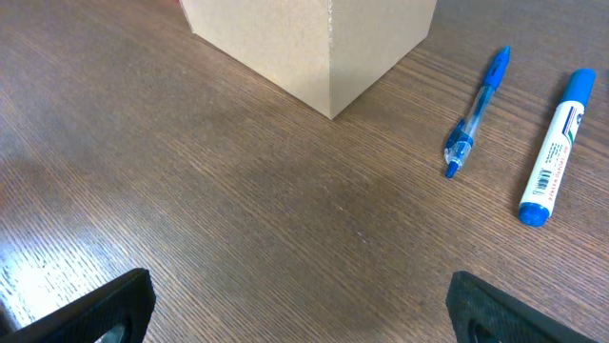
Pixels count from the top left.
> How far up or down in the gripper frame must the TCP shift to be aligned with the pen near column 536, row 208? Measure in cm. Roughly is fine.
The up/down move of the end effector in its own frame that lines it up with the pen near column 536, row 208 is 2 centimetres down.
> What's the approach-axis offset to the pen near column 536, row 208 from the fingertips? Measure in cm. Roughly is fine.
The along-axis distance from the fingertips to the pen near column 536, row 208 works out to 8 centimetres.
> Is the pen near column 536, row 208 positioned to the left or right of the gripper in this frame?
In this image, the pen near column 536, row 208 sits on the gripper's right.
